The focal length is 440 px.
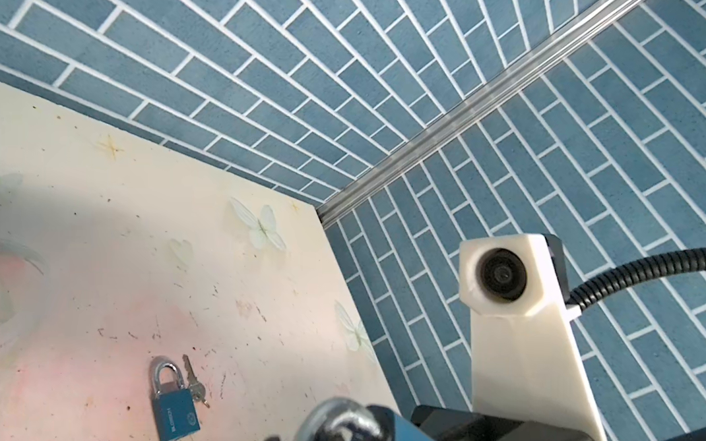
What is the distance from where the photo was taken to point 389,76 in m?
0.67

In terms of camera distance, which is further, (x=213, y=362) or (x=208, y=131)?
(x=208, y=131)

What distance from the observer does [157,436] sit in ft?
1.18

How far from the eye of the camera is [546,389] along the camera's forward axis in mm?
181

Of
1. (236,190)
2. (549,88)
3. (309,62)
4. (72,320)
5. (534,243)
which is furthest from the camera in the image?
(549,88)

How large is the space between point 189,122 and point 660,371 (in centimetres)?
71.2

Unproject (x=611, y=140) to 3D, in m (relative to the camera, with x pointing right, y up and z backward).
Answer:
(0.396, 0.119, -0.741)

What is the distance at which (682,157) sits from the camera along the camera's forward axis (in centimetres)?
69.6

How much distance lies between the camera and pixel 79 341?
337 mm

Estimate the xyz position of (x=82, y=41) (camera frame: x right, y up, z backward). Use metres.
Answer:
(-0.270, 0.166, -0.402)

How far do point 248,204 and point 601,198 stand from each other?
0.55 meters

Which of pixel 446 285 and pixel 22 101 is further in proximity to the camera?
pixel 446 285

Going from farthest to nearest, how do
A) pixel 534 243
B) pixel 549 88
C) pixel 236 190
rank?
1. pixel 549 88
2. pixel 236 190
3. pixel 534 243

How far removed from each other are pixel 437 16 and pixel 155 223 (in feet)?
1.46

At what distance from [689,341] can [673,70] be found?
1.201 feet

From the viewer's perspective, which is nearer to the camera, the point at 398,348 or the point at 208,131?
the point at 208,131

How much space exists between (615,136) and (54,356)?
788 mm

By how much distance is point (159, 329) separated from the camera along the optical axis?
413 mm

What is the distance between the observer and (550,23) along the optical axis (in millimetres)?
746

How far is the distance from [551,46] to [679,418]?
539 mm

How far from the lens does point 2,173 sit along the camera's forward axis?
34.6 cm

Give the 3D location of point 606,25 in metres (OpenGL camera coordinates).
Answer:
(0.408, 0.300, -0.768)

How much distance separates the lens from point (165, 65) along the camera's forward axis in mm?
471
